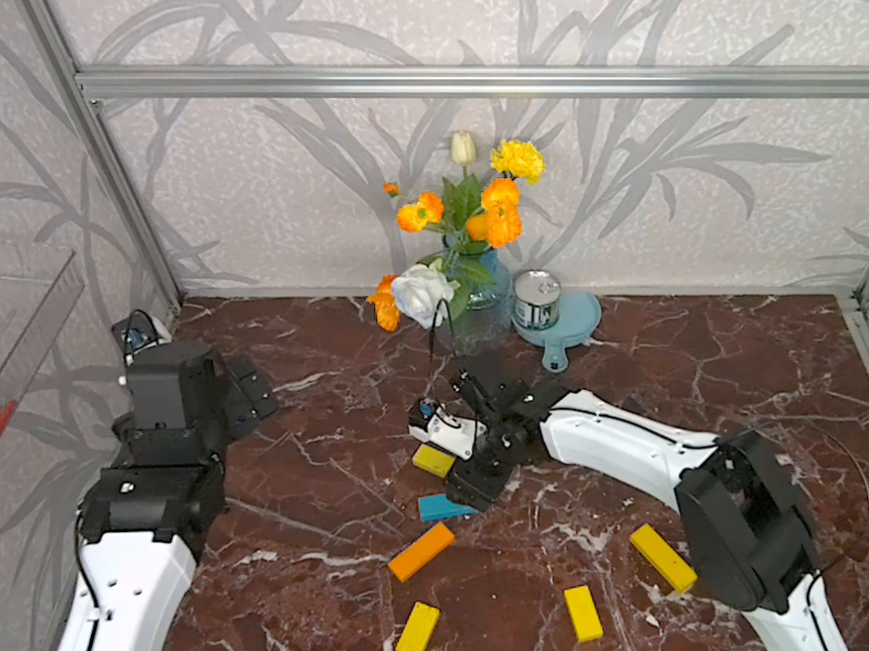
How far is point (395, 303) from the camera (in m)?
0.875
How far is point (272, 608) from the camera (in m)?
0.892
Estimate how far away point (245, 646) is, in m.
0.864
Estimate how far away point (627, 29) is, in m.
0.937
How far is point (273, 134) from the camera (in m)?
1.046
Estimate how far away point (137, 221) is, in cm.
111.5
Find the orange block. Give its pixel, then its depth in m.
(416, 556), 0.931 m
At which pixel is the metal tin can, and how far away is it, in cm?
(537, 290), 116.2 cm
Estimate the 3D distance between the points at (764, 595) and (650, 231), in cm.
72.6
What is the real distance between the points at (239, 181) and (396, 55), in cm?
32.2
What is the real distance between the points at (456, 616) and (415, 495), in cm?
17.7
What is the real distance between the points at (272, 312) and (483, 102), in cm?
49.6
